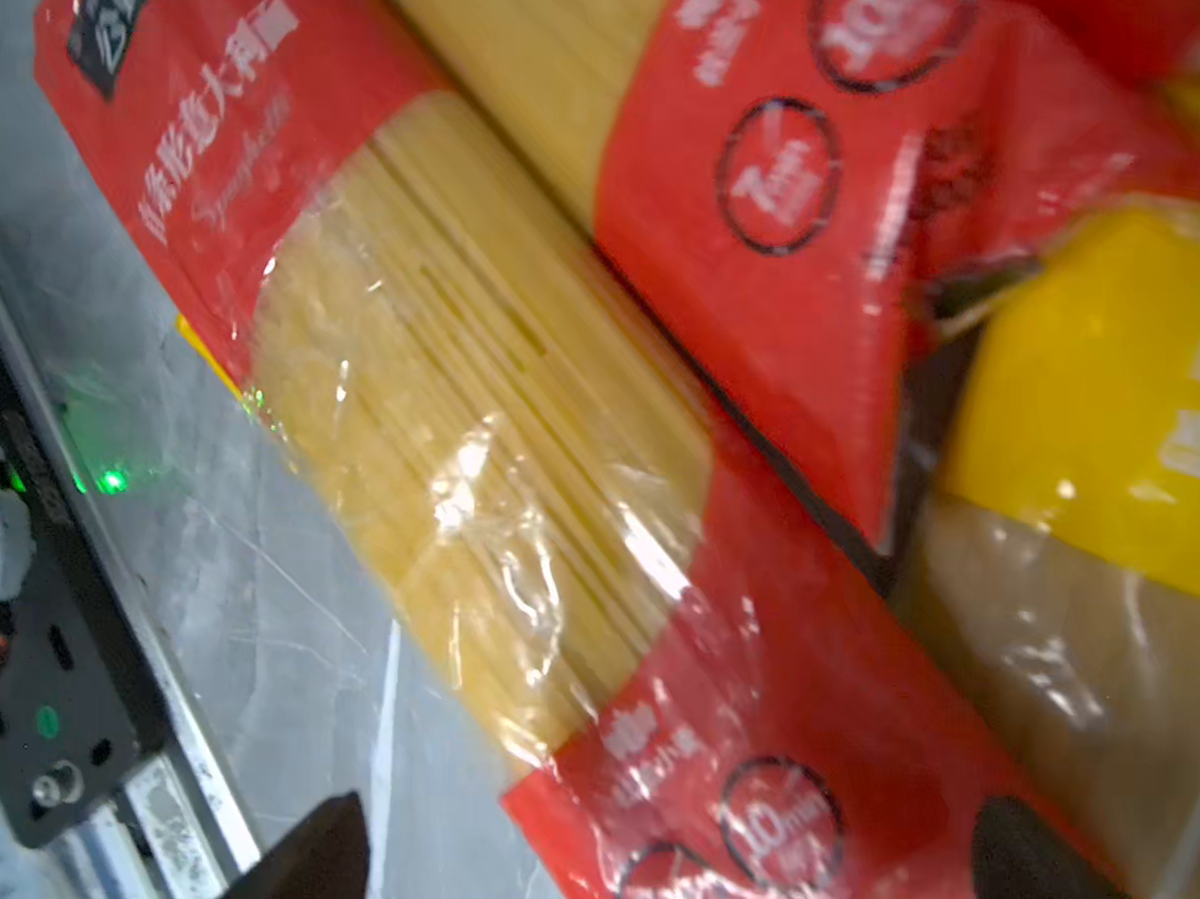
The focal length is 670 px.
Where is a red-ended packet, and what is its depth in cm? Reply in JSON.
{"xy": [743, 807], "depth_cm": 11.1}
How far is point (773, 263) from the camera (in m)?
0.106
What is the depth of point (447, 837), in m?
0.190
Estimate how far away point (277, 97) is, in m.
0.141
